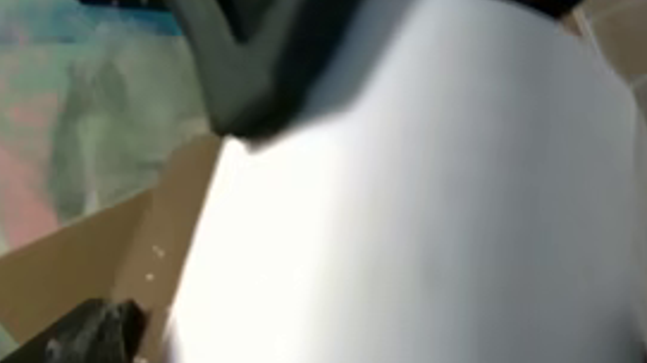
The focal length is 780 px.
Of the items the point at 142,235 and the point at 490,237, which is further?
the point at 142,235

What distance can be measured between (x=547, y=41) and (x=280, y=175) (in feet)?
0.134

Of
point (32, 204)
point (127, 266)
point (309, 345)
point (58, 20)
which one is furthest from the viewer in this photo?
point (32, 204)

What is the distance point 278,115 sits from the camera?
105mm

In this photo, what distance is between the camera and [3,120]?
42.52 inches

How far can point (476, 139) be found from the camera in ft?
0.308

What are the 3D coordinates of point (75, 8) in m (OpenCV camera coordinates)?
(-0.313, -0.221, 0.995)

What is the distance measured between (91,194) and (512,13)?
1.088 metres

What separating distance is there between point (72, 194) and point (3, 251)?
5.85 inches

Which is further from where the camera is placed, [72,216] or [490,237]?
[72,216]

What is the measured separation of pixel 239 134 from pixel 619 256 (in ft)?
0.171

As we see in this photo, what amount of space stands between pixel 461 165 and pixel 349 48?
0.026 m

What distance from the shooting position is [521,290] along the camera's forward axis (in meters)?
0.085

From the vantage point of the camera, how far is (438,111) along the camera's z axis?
0.316 ft

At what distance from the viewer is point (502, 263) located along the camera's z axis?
8.6cm

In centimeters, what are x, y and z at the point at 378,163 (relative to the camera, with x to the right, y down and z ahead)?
(0.7, -0.2, 9.4)

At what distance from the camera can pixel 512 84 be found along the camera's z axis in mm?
99

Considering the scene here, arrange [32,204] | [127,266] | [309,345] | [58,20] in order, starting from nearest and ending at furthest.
[309,345]
[127,266]
[58,20]
[32,204]

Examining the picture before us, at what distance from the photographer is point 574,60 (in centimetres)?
10.4

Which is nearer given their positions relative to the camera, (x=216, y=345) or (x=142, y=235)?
(x=216, y=345)

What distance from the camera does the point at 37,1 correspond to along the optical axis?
39.05 inches

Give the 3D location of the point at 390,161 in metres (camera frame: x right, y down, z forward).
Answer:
(0.008, -0.003, 0.094)

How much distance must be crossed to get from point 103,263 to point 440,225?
3.140 feet
